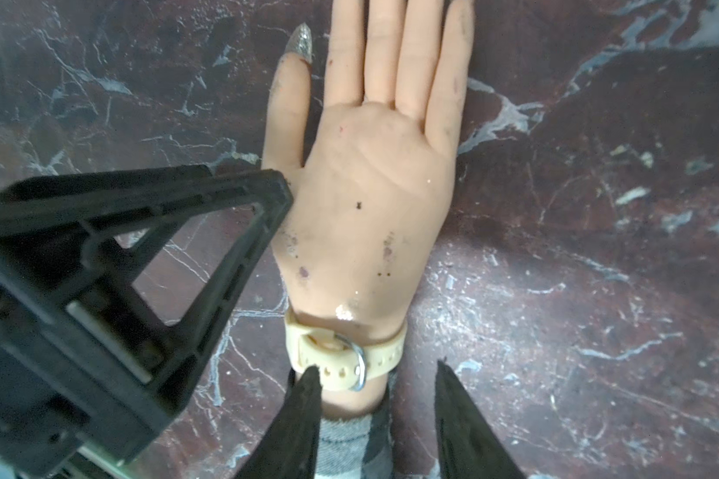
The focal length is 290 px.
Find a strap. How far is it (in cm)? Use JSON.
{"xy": [349, 363], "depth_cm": 12.2}
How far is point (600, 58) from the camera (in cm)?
11.6
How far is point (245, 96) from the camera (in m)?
0.176
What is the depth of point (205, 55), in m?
0.182
